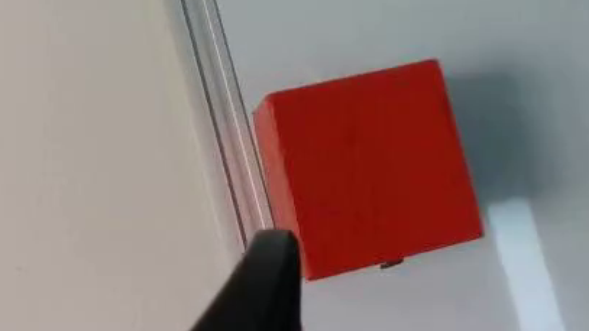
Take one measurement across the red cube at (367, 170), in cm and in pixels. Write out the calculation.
Real size ≈ 5.3 cm
Edge pixels: (346, 77), (389, 263)
Size in pixels = √((389 − 346)² + (263 − 77)²) = 191 px
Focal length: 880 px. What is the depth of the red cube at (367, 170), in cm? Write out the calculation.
Depth = focal length × real size ÷ size in pixels = 880 × 5.3 ÷ 191 = 24.4 cm
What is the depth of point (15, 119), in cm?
28.8
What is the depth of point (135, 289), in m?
0.282
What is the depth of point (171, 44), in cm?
30.2
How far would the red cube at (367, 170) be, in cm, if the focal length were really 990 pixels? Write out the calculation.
Depth = focal length × real size ÷ size in pixels = 990 × 5.3 ÷ 191 = 27.5 cm
